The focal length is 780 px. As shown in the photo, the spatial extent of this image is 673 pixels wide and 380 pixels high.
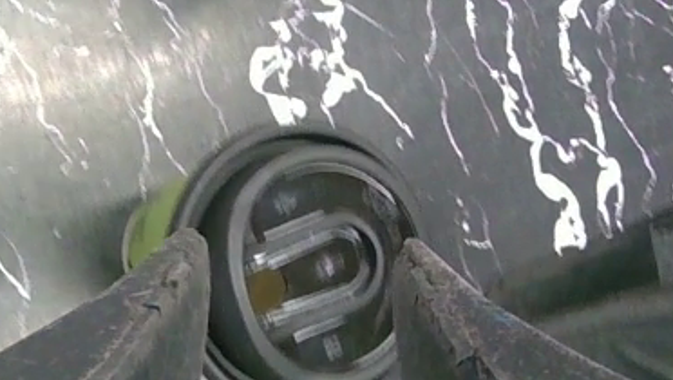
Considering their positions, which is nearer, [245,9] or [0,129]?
[0,129]

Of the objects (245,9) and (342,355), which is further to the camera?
(245,9)

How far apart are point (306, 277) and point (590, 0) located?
0.313 m

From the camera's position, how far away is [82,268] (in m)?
0.313

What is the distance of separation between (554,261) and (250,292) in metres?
0.099

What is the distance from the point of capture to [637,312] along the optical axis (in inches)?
7.94

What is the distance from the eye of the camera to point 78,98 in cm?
31.4

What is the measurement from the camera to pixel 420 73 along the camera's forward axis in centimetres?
39.7

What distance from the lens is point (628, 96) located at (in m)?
0.472

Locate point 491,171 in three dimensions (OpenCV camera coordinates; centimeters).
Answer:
(8.2, -1.0, 41.8)

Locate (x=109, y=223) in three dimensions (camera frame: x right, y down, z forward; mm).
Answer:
(-93, 14, 319)

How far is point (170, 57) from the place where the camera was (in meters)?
0.333

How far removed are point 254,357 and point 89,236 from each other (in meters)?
0.131

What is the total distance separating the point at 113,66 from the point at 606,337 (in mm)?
219

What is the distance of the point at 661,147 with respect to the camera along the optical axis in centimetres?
48.4

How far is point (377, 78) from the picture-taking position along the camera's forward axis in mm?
384

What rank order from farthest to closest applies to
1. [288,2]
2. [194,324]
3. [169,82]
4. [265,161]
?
1. [288,2]
2. [169,82]
3. [265,161]
4. [194,324]

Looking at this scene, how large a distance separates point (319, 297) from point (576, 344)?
0.231 feet

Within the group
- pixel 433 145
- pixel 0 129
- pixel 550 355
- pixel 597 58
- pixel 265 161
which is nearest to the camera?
pixel 550 355

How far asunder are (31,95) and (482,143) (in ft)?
0.743

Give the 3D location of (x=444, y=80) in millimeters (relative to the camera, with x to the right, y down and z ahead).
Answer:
(55, -57, 404)

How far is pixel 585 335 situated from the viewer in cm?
20.7

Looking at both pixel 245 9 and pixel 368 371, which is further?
pixel 245 9
